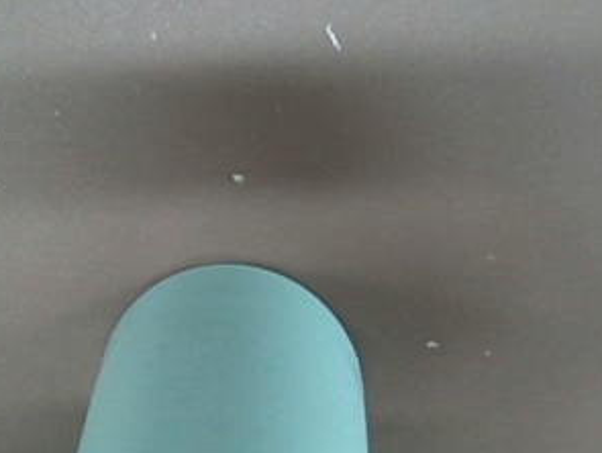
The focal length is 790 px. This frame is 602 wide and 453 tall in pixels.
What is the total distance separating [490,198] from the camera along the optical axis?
0.632ft

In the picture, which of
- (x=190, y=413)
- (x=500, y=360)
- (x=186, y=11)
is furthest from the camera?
(x=500, y=360)

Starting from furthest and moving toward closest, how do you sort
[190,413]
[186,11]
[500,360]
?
[500,360]
[186,11]
[190,413]

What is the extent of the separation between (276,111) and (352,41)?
23mm

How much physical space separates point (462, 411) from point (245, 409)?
8.2 cm

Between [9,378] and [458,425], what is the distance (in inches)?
4.67

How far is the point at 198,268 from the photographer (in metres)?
0.19

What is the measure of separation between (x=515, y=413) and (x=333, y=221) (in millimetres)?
72

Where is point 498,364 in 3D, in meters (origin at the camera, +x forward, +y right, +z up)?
(0.204, 0.051, -0.036)

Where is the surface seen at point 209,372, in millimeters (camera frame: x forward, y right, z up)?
(155, -18, -29)

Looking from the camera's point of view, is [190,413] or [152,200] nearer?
[190,413]

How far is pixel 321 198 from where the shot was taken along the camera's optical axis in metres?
0.19

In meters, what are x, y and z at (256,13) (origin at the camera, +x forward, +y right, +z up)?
(0.179, -0.010, 0.047)

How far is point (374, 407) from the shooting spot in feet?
0.68

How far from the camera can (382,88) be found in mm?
185

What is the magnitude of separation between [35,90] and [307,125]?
6.3 cm

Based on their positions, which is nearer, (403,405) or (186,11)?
(186,11)

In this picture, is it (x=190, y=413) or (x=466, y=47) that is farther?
(x=466, y=47)

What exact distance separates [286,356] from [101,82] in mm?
76

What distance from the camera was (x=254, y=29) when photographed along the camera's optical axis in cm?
18.0

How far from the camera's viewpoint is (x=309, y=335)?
0.18 metres

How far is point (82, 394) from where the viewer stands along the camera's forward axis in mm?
202

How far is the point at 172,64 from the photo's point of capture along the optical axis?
181 millimetres
